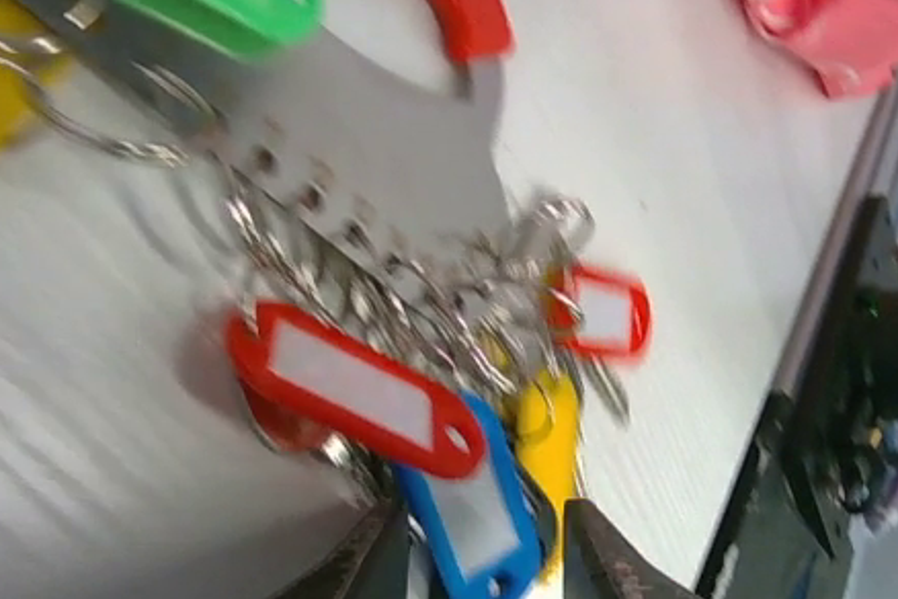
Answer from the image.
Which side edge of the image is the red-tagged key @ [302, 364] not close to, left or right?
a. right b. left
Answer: a.
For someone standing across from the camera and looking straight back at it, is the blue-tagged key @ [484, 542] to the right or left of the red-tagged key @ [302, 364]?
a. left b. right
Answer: a.
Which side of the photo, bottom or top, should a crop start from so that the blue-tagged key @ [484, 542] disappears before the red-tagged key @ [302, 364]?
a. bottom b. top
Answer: a.
